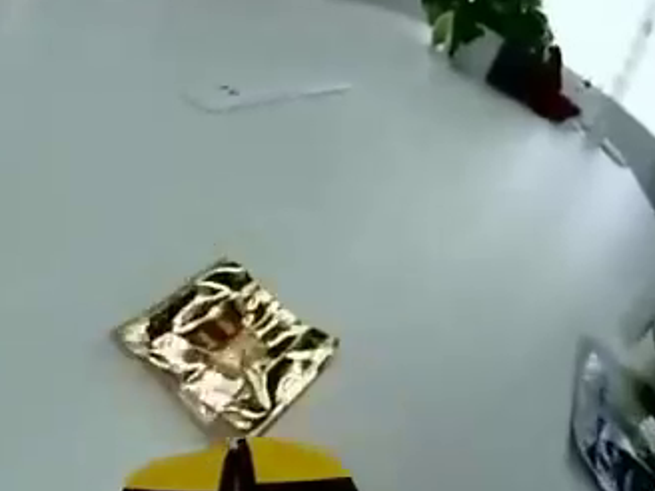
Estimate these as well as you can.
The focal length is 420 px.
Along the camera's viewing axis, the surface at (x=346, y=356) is 17.0 centimetres out.
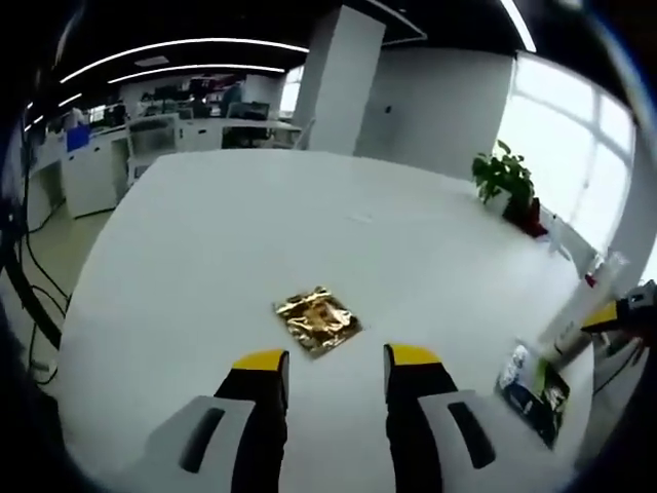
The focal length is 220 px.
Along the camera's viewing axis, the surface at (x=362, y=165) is 80.2 centimetres out.
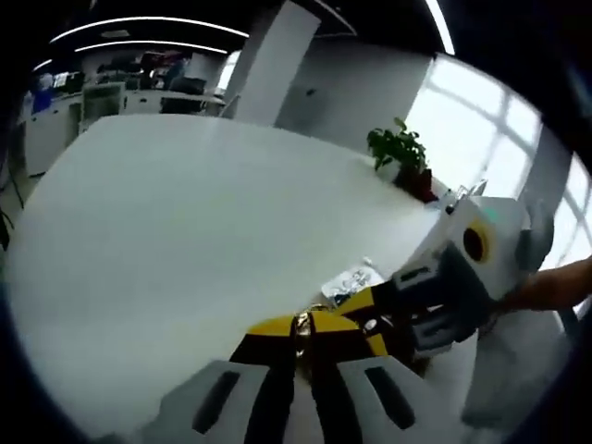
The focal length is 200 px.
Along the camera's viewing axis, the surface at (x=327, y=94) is 270.2 centimetres out.
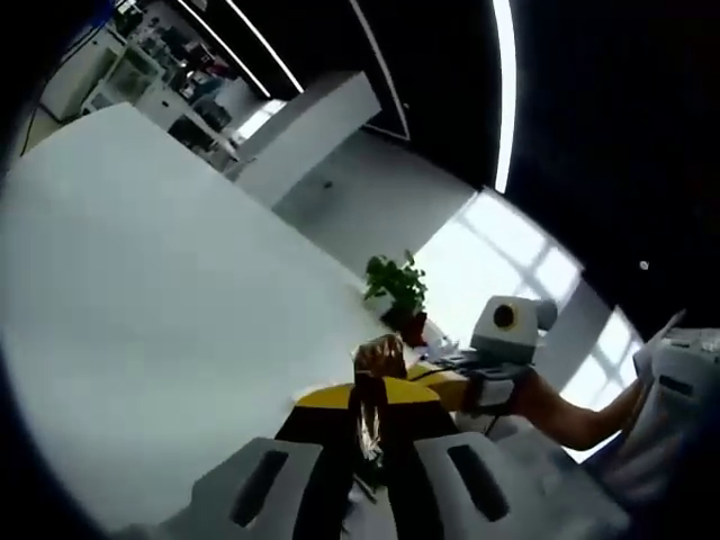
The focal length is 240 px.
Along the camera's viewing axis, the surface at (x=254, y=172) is 244.4 centimetres out.
